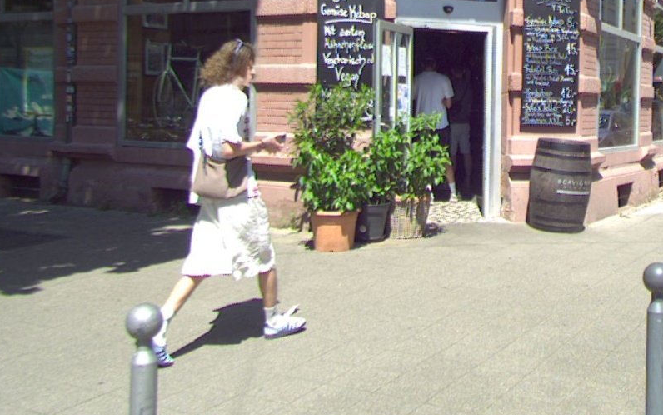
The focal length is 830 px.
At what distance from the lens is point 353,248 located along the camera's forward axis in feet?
25.3

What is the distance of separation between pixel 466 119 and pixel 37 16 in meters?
5.39

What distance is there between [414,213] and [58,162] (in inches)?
167

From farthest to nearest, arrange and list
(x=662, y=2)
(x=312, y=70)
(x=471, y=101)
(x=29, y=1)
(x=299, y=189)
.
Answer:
(x=662, y=2), (x=29, y=1), (x=471, y=101), (x=312, y=70), (x=299, y=189)

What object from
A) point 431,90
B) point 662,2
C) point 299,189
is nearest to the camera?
point 299,189

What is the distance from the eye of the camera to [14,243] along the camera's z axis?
27.6 ft

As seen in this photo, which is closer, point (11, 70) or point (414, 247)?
point (414, 247)

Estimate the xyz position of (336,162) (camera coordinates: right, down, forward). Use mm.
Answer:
(71, -377, 7454)

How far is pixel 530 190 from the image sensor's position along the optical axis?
8390mm

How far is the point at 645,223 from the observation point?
942 centimetres

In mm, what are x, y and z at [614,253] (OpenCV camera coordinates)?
(2625, 439, 7434)

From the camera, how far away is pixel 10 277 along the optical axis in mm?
7031

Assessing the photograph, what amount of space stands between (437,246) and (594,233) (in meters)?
2.00

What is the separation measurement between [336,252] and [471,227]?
1.79 m

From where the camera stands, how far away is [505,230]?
8.53 m

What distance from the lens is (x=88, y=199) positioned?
33.5 ft

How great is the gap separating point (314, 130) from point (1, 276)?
292cm

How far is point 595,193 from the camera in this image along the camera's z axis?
32.2 ft

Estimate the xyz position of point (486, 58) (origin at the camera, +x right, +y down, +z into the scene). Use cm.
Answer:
(173, -159, 903)

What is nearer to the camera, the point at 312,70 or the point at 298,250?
the point at 298,250

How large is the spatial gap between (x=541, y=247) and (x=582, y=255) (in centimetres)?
39

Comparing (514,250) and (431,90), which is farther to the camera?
(431,90)

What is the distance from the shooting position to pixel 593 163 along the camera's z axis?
1000 centimetres
